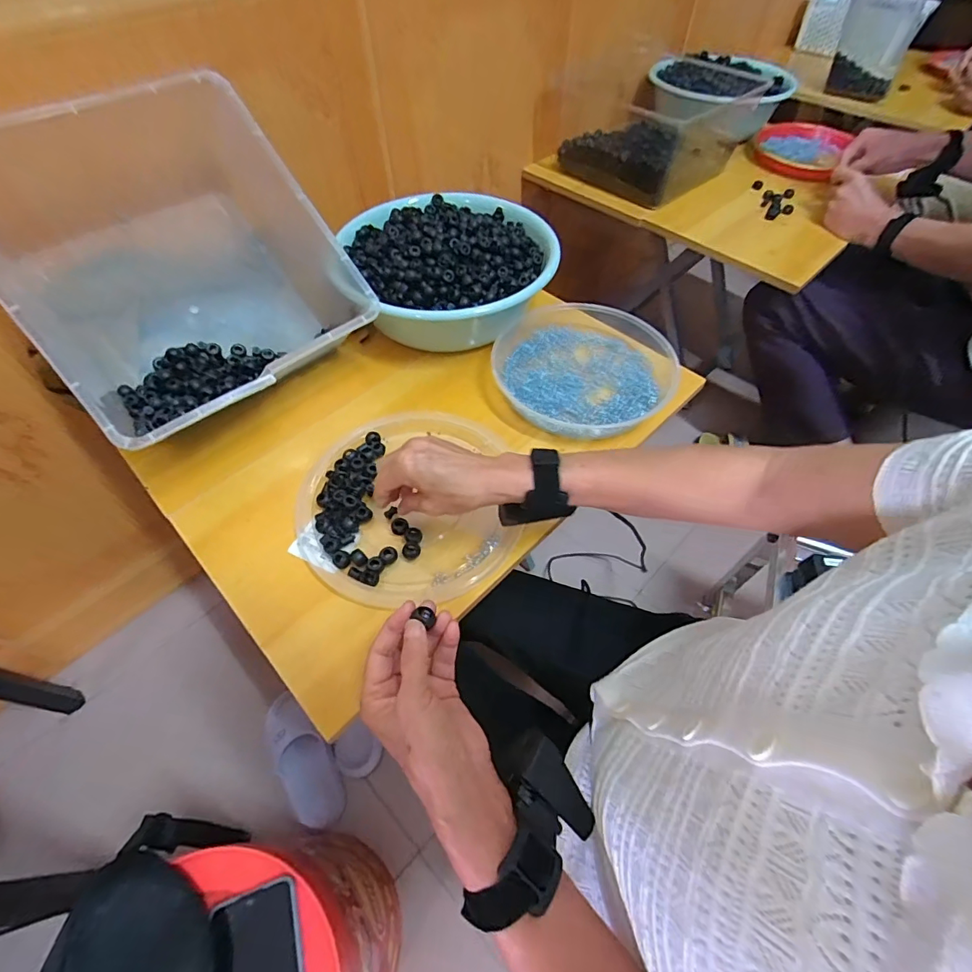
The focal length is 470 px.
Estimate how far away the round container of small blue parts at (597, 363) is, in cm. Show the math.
Edge pixels: (491, 368), (680, 368)
Physical span ≈ 24.6 cm
Apparent span = 680 − 491 = 189 px
Depth = focal length × physical span / apparent span = 470 × 24.6 / 189 = 61.2 cm
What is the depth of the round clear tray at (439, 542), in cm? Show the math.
Edge pixels: (296, 533), (520, 533)
Physical span ≈ 24.2 cm
Apparent span = 520 − 296 = 224 px
Depth = focal length × physical span / apparent span = 470 × 24.2 / 224 = 50.8 cm
